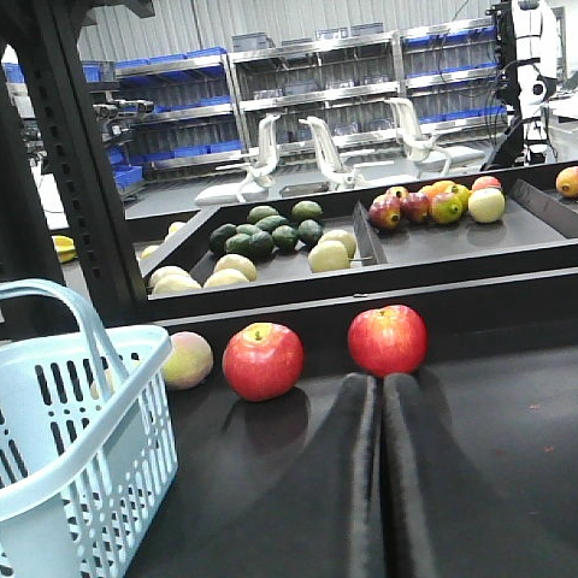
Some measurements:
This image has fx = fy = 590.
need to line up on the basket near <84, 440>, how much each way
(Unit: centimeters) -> 19.7 cm to the left; 18.2 cm down
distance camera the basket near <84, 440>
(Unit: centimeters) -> approx. 40.8 cm
